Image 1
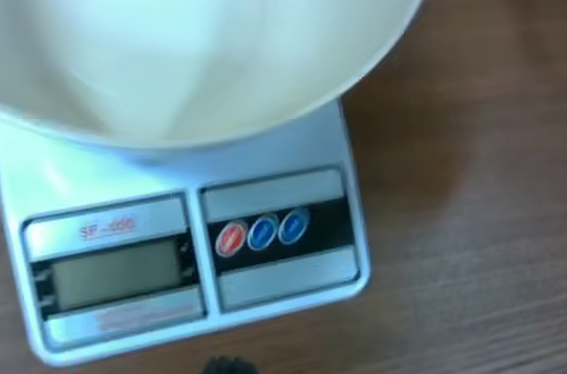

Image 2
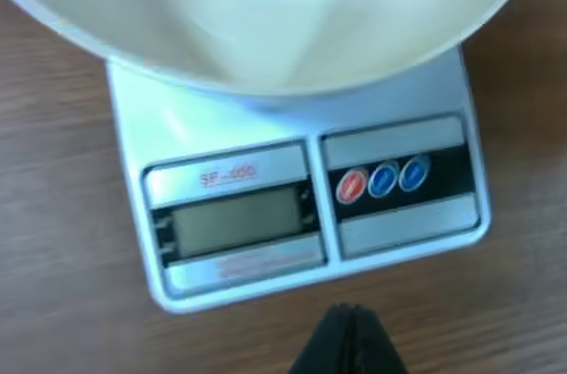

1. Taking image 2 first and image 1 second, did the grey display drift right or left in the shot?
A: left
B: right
A
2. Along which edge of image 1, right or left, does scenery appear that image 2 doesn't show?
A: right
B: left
A
